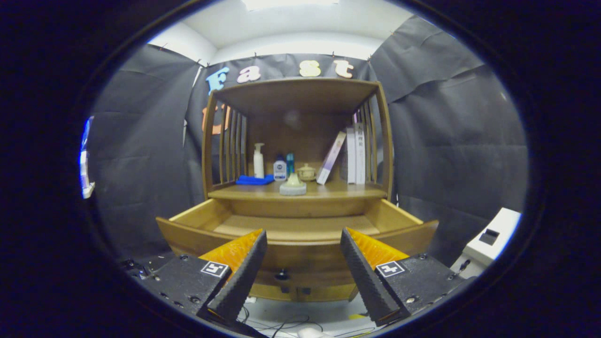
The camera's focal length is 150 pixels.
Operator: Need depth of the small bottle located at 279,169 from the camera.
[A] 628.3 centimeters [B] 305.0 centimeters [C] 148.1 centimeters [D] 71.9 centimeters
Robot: [D] 71.9 centimeters
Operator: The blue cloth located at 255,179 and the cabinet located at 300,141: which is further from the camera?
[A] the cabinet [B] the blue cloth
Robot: [A] the cabinet
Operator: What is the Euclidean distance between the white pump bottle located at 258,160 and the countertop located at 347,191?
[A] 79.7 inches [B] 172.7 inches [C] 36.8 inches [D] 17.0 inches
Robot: [D] 17.0 inches
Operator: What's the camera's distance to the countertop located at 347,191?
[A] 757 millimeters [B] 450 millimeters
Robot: [B] 450 millimeters
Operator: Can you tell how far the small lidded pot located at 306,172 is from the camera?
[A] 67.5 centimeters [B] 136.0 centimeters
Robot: [A] 67.5 centimeters
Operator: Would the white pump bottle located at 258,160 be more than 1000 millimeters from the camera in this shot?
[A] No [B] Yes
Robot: [A] No
